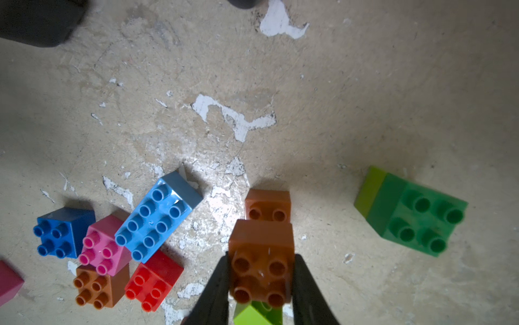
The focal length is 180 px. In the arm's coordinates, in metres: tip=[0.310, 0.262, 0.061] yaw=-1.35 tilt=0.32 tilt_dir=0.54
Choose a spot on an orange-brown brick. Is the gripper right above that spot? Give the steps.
Orange-brown brick: at (260, 242)
Going straight down, the gripper lands at: (259, 266)
Offset right in the picture ≈ 0.001 m
Offset up in the picture ≈ 0.016 m
Picture right, in the arm's axes = (cos(yaw), sin(yaw)) = (cos(-1.35), sin(-1.35)) = (0.219, -0.976)
Picture up, in the arm's axes = (-sin(yaw), cos(yaw)) = (0.976, 0.219)
Move = offset right · picture right + offset up · picture up = 0.001 · (0.219, -0.976) + 0.016 · (0.976, 0.219) = (0.016, 0.003) m
Goal = tip + move = (0.310, 0.262) + (0.016, 0.003) = (0.326, 0.265) m
Length of the move = √(0.016² + 0.003²) = 0.016 m
Lined up (within 0.02 m)? 0.016 < 0.02, so yes
